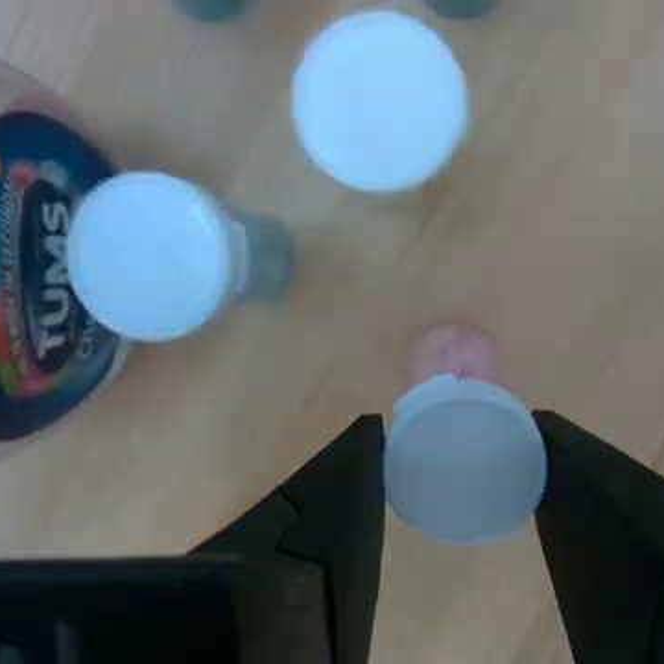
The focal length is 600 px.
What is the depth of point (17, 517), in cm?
16.4
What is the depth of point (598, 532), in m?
0.074
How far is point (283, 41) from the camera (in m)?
0.147
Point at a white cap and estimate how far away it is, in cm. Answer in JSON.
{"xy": [379, 94], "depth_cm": 8.9}
